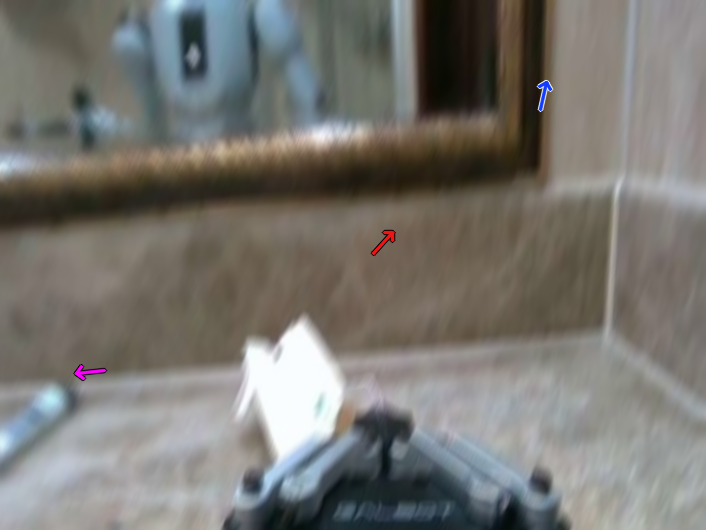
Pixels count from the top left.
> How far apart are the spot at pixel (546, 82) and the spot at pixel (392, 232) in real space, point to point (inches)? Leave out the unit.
7.2
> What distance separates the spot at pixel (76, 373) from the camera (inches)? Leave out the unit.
17.9
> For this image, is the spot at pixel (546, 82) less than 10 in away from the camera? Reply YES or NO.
NO.
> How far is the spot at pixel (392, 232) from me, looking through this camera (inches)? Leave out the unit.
17.0
